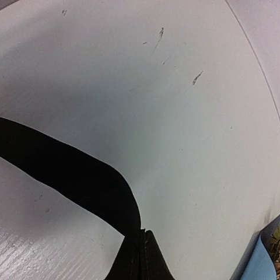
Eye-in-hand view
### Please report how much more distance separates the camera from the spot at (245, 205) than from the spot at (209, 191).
0.048 metres

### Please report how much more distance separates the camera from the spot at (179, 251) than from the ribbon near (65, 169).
0.059 metres

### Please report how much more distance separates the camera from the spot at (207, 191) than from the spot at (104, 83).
0.061 metres

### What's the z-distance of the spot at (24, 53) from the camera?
0.116 metres

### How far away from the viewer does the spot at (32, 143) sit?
0.120 metres

